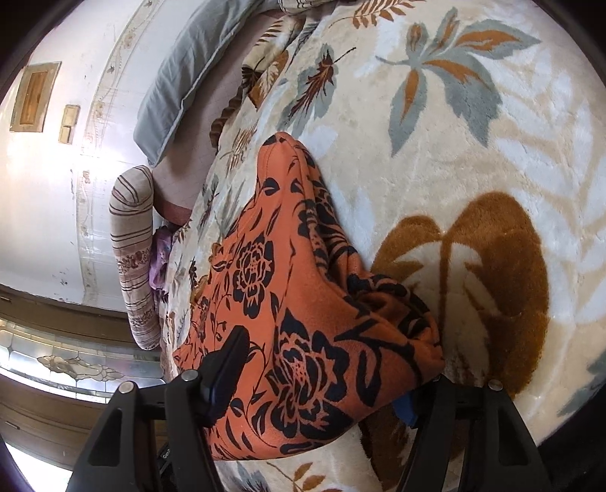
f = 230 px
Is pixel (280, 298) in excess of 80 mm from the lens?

yep

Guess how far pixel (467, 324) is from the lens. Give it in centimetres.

approx. 8.2 cm

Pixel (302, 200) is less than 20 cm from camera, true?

yep

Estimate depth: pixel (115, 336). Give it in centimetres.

approx. 98.0 cm

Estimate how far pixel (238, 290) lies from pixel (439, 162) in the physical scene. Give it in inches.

approx. 7.6 in

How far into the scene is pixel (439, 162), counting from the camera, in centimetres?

approx. 10.2 cm

